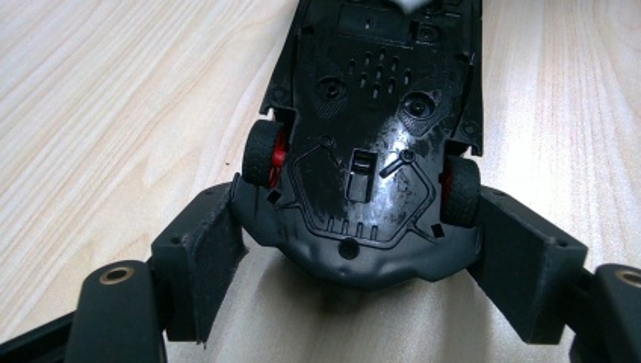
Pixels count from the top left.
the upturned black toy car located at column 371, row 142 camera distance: 8.2 cm
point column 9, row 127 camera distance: 17.0 cm
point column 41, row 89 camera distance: 18.2 cm
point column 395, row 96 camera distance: 8.7 cm
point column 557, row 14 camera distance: 15.0 cm
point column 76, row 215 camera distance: 13.7 cm
